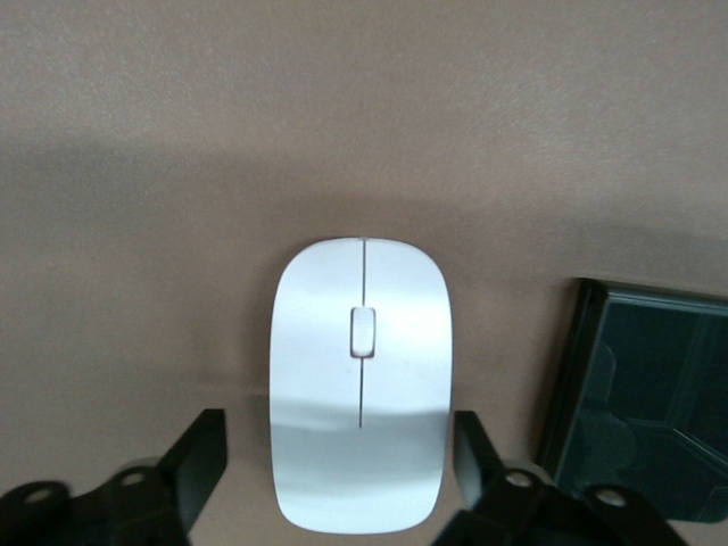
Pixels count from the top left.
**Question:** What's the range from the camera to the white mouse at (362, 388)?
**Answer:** That's 13.3cm.

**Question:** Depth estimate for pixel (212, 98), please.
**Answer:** Close to 13.4cm.

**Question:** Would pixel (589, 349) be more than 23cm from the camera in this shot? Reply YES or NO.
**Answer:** NO

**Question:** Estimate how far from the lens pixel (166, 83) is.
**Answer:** Roughly 13.2cm from the viewpoint.

